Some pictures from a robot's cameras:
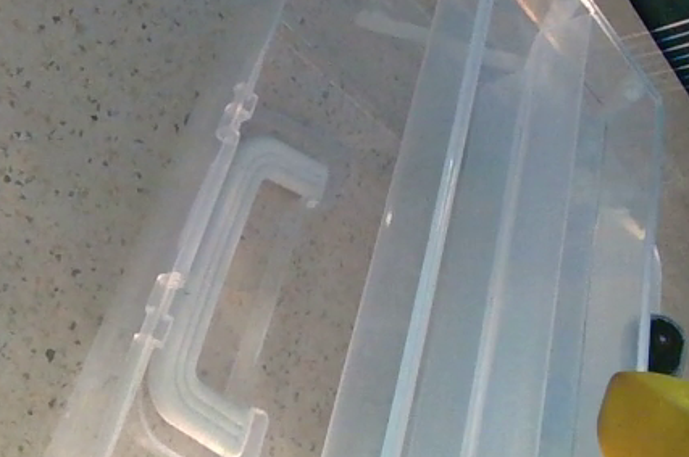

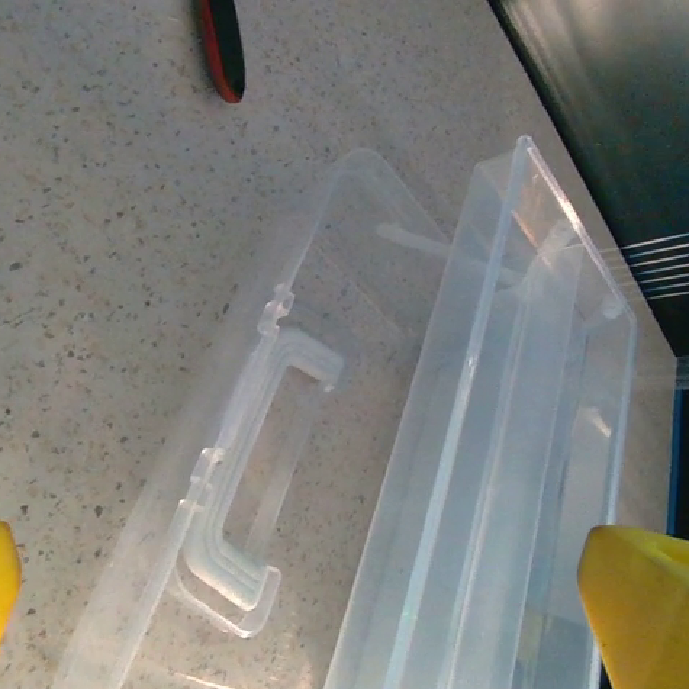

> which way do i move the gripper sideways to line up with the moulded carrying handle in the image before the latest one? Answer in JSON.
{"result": "left"}
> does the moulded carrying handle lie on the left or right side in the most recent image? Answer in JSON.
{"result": "left"}
